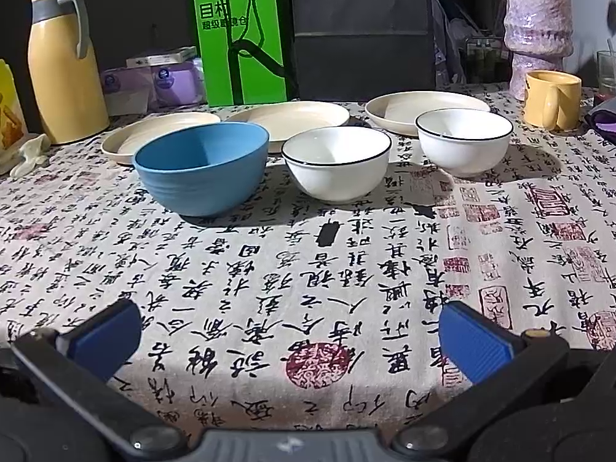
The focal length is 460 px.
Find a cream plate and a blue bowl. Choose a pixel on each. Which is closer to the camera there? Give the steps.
Cream plate: pixel (284, 120), depth: about 77.3 cm
Blue bowl: pixel (206, 170), depth: about 42.7 cm
Compare the depths: 42.7 < 77.3
Closer to the camera: blue bowl
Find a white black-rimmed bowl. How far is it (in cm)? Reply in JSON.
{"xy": [462, 142], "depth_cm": 46.6}
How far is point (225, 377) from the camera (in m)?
0.285
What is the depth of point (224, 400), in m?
0.267
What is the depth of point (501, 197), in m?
0.461
